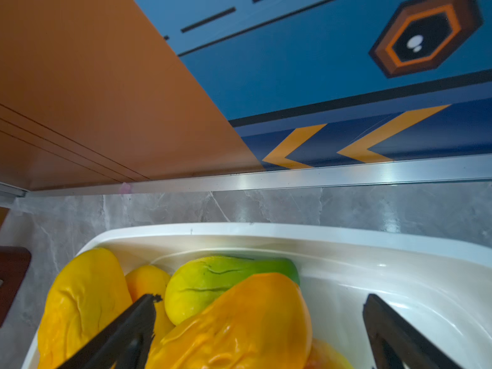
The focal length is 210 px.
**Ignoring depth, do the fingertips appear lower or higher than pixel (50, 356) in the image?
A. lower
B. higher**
B

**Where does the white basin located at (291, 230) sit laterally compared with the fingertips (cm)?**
right by 1.9cm

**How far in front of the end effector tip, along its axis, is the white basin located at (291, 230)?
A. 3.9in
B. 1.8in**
B

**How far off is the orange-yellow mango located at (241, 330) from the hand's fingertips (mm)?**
24mm

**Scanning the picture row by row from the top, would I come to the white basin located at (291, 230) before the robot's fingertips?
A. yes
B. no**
A

